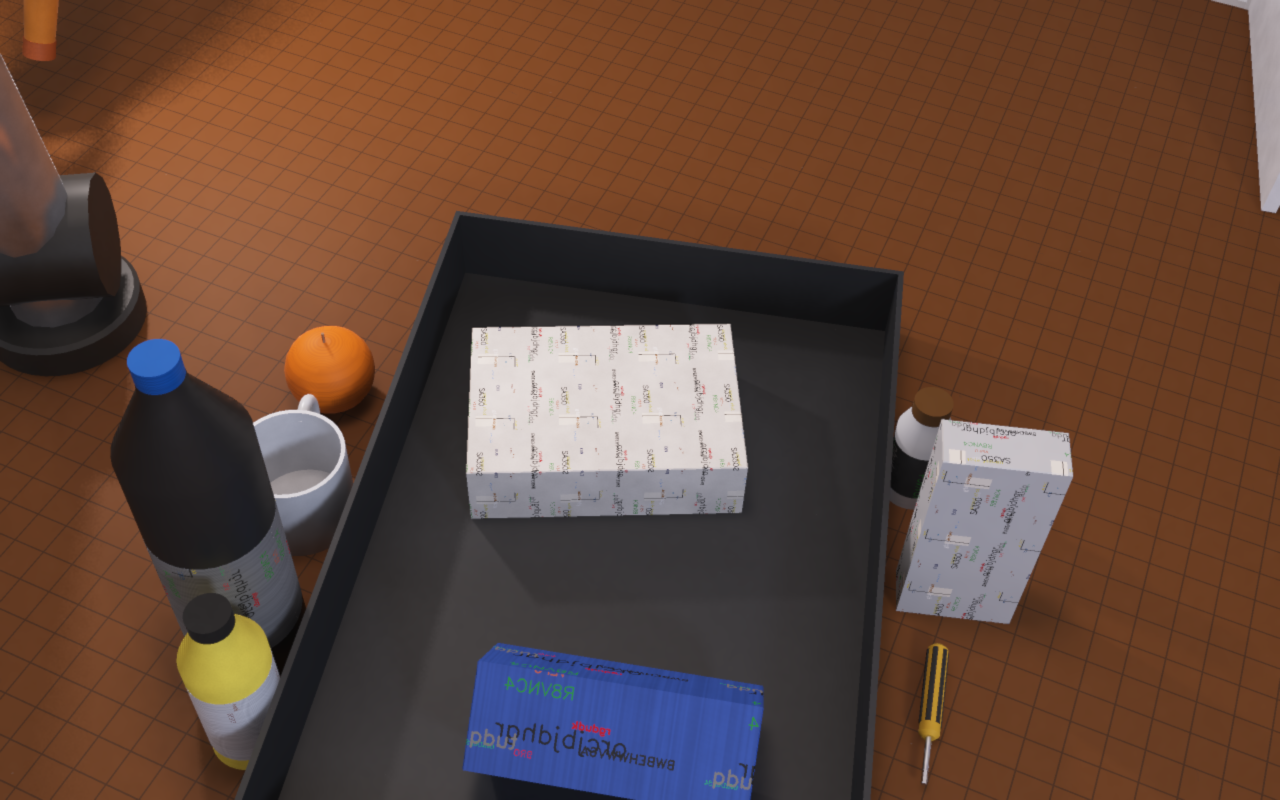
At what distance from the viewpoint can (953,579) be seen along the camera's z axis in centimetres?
104.2

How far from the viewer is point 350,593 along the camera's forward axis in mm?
1074

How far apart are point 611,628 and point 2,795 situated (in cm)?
44.0

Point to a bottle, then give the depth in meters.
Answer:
(916, 443), 1.089 meters

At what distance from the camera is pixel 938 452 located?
96.3 cm

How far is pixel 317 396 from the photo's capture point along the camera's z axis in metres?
1.15

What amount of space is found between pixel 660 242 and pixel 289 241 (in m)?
0.36

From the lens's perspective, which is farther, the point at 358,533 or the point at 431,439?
the point at 431,439

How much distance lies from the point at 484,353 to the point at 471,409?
61 millimetres

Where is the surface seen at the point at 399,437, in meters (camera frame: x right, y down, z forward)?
(-0.198, 0.031, 1.153)

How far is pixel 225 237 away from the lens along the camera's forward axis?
4.370ft

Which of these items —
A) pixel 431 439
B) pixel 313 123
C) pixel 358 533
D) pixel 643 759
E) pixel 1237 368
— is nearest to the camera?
pixel 643 759

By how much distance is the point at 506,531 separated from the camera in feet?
3.67

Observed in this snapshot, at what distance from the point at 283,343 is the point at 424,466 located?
195 mm

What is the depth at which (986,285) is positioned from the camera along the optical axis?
1319 mm

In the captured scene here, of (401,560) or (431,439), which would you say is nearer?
(401,560)

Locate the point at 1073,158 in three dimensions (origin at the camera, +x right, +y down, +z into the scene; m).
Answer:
(0.446, -0.249, 1.444)

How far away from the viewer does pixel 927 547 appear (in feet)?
3.33
